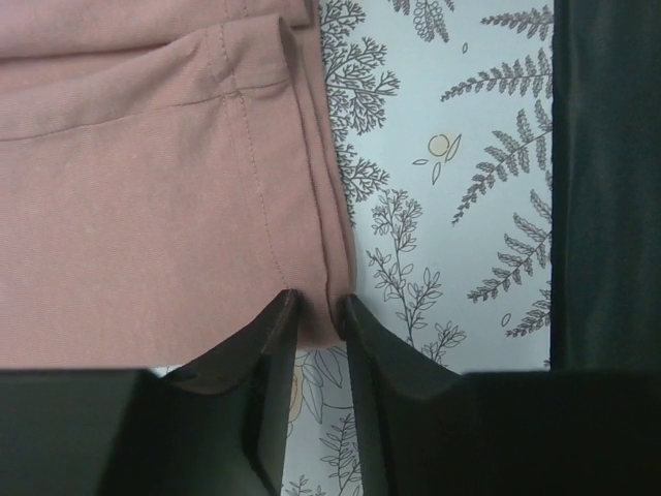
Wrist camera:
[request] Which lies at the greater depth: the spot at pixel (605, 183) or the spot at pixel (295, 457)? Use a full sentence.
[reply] Comparing how far the spot at pixel (605, 183) and the spot at pixel (295, 457) are from the camera, the farther is the spot at pixel (295, 457).
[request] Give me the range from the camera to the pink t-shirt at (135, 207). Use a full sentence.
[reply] The distance from the camera to the pink t-shirt at (135, 207) is 6.0 in.
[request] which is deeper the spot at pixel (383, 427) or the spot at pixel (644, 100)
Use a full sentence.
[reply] Of the spot at pixel (383, 427) and the spot at pixel (644, 100), the one sitting further away is the spot at pixel (644, 100).
